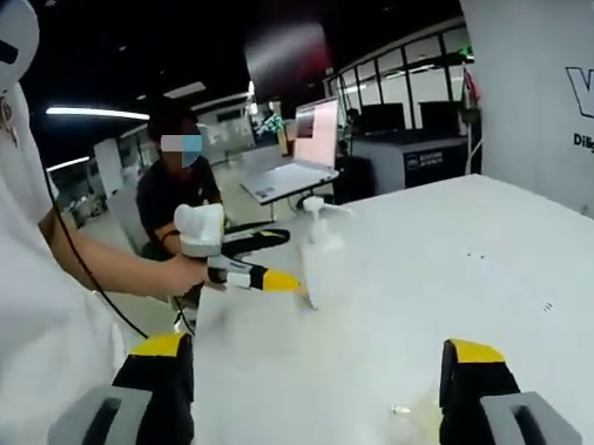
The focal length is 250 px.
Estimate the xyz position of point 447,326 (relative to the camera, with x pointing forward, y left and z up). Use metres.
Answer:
(0.311, -0.233, -0.163)

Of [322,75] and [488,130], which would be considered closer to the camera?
[322,75]

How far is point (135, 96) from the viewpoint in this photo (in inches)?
140.86

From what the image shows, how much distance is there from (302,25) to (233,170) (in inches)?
180.65

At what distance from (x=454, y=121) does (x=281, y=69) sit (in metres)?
2.483

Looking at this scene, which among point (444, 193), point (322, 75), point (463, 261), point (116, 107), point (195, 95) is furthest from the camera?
point (195, 95)

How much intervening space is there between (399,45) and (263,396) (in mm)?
4922

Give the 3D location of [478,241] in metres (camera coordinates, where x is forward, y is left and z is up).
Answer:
(0.496, -0.447, -0.045)

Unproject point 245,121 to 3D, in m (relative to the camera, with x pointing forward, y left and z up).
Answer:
(4.991, 1.118, 2.180)

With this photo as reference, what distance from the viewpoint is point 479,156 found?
7.225 feet

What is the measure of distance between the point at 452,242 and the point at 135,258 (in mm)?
659

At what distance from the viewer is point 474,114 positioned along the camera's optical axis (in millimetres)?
1958

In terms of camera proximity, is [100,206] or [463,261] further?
[100,206]

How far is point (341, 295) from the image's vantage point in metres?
0.443

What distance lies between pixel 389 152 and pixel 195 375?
2.477 metres

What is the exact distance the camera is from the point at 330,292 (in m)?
0.440

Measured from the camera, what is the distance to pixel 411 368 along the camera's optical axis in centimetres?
26.8

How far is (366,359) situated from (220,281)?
0.795 feet

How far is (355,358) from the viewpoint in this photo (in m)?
0.309

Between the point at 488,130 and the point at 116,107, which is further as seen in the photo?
the point at 116,107

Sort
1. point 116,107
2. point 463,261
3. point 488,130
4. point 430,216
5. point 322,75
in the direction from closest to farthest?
point 463,261 < point 322,75 < point 430,216 < point 488,130 < point 116,107

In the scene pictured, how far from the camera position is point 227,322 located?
427 millimetres

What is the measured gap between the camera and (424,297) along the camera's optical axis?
15.23 inches
